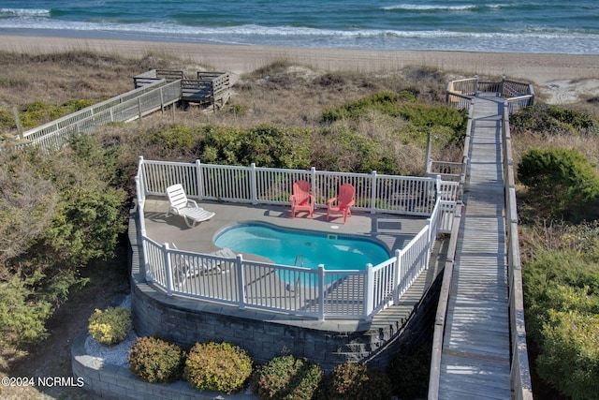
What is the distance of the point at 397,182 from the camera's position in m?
13.0

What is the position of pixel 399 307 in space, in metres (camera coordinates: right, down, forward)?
(1.74, 1.88, 9.44)

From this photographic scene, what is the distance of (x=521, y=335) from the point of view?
742cm

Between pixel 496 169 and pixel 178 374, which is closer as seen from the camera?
pixel 178 374

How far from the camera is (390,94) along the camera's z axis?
24141 millimetres

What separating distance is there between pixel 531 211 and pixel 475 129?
5750 millimetres

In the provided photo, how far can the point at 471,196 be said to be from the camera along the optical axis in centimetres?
1340

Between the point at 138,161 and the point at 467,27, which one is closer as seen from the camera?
the point at 138,161

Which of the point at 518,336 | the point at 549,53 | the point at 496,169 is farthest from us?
the point at 549,53

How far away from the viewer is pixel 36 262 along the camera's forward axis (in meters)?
10.8

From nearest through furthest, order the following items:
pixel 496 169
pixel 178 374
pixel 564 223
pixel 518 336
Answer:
1. pixel 518 336
2. pixel 178 374
3. pixel 564 223
4. pixel 496 169

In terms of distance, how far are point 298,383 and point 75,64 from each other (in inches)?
1373

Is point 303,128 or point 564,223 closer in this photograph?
point 564,223

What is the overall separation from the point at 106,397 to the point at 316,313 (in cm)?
430

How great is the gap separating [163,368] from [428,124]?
13434 mm

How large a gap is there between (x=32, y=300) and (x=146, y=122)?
389 inches

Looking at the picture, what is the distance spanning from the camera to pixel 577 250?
10.4 meters

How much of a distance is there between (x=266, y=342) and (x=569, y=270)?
16.9 ft

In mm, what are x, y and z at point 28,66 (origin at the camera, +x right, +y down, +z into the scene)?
(-18508, -9142, 36844)

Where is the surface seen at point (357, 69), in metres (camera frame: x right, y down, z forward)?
(3.75, -8.35, 34.62)

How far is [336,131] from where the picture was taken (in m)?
16.7

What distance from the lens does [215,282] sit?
10.1m

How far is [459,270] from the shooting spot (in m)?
10.3
